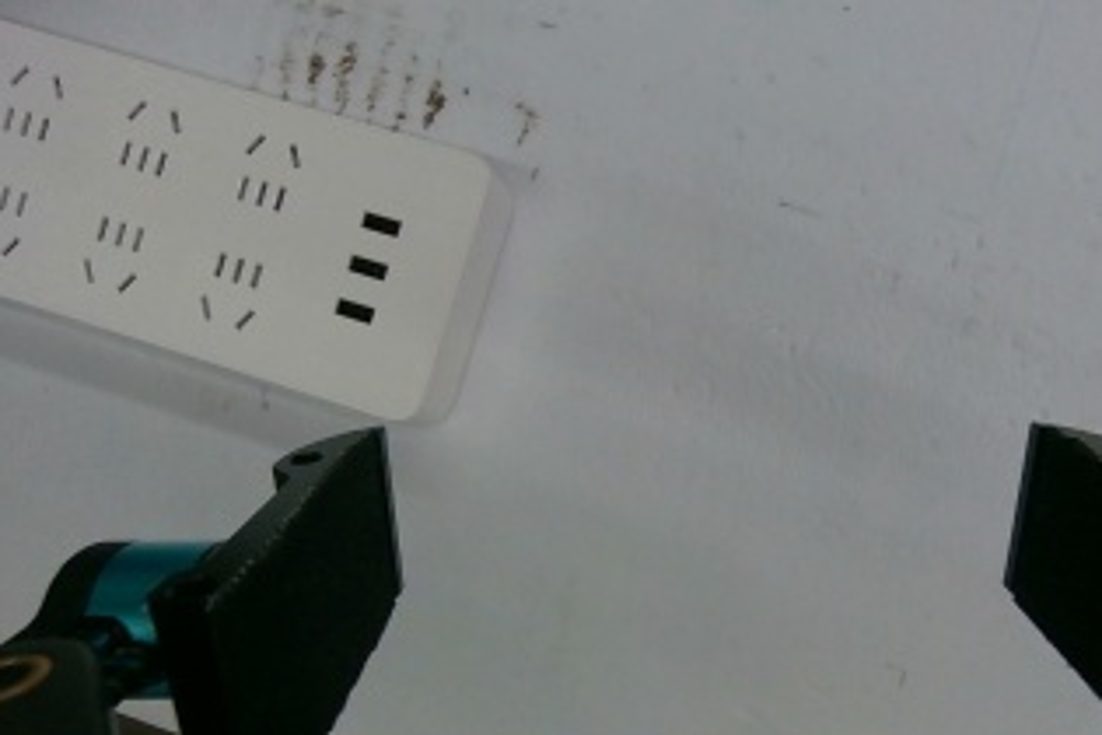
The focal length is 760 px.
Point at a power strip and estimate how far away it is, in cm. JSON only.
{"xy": [271, 236], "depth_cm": 23.6}
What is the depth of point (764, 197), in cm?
25.2
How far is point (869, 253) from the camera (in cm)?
24.9
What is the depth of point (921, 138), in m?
0.248
